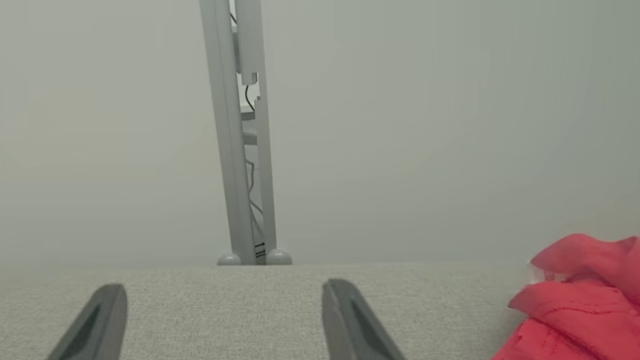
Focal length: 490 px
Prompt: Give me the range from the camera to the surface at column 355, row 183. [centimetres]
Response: around 70.8 cm

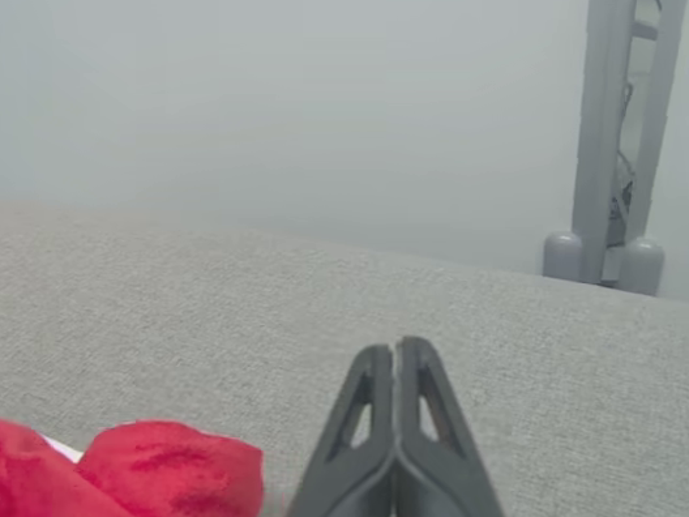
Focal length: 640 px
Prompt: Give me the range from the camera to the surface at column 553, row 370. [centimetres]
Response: around 29.9 cm

